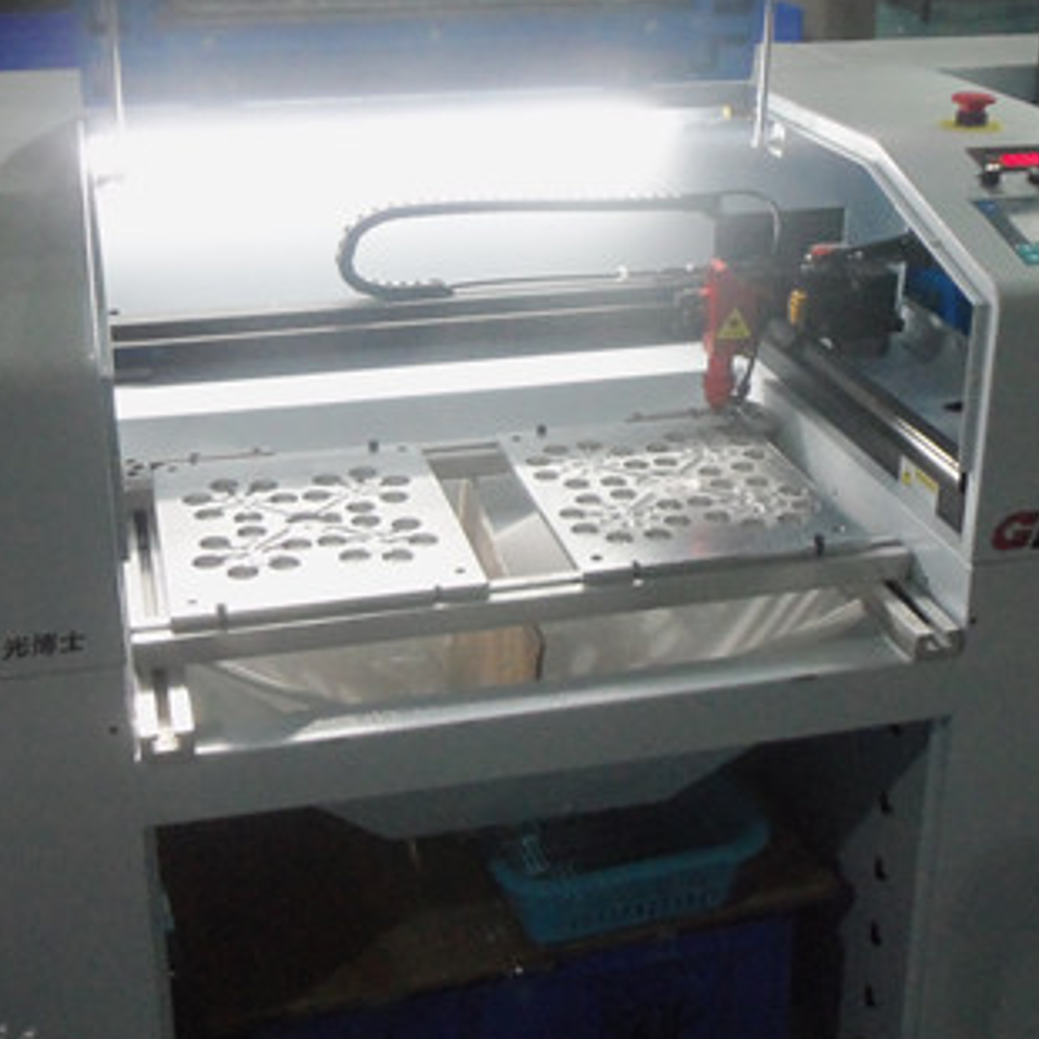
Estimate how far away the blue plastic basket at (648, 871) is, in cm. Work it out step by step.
Opposite edges: (506, 901), (770, 827)
Real span ≈ 28.2 cm
Span in pixels = √((770 - 506)² + (901 - 827)²) = 274 px
Focal length ≈ 1630 px
Depth = focal length × real span / span in pixels = 1630 × 28.2 / 274 = 167.8 cm
